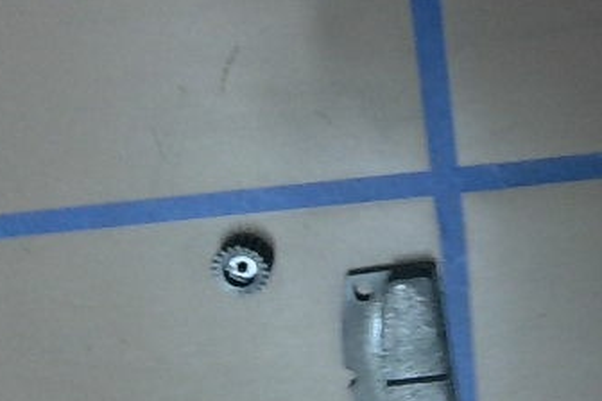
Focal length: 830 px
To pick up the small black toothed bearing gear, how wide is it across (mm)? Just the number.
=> 22
